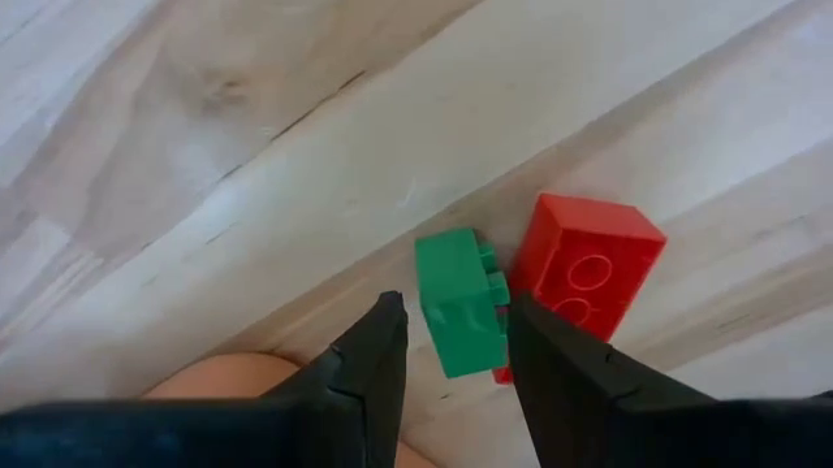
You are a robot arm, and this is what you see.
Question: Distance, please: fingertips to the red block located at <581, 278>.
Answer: 39 millimeters.

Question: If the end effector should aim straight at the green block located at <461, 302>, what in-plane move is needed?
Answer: Right: 1 millimeter / up: 2 millimeters.

